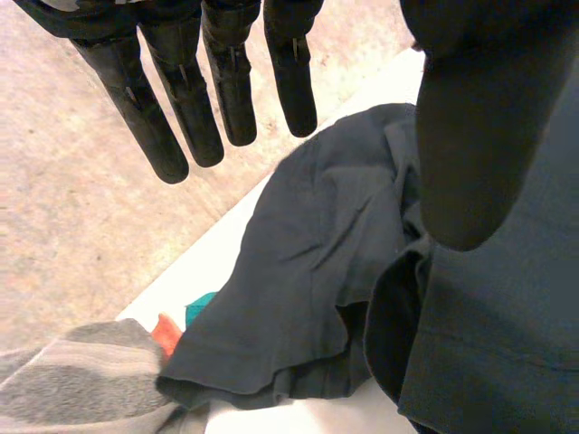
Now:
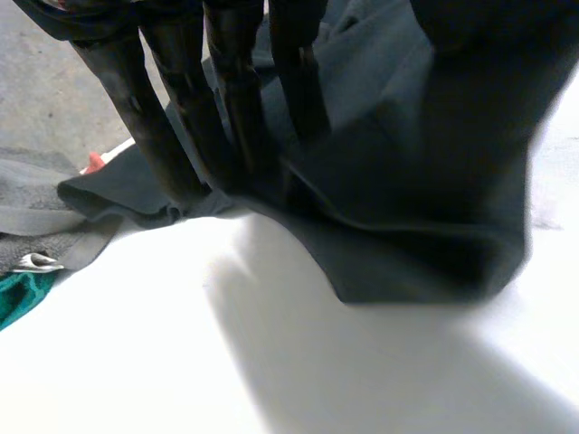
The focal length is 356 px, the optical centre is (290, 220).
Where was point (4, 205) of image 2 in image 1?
[108, 413]
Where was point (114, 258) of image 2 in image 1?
out of view
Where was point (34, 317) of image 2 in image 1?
out of view
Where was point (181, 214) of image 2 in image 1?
[286, 395]
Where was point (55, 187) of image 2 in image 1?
[151, 378]
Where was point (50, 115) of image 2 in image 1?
[98, 258]
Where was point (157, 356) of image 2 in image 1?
out of view
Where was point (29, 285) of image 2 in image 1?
out of view
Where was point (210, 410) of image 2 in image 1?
out of view
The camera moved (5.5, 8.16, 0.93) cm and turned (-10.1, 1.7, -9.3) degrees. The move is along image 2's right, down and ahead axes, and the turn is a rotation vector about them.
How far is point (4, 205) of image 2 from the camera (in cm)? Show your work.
Same point in image 1: (108, 413)
Lens distortion: small
Corrected for the turn = (108, 413) rotated by (10.1, -1.7, 9.3) degrees = (85, 311)
Disparity in y = 311 − 205 = 106 px
Pixels from centre = 311 − 220 = 91 px
Depth = (focal length × move down − pixels from centre × move ahead) / disparity = (356 × 8.16 − 91 × 0.93) / 106 = (2904.96 − 84.63) / 106 = 2820.33 / 106 = 26.6 cm
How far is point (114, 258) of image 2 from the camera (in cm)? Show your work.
Same point in image 1: out of view, so can't triangulate
Depth ≈ 27.4 cm
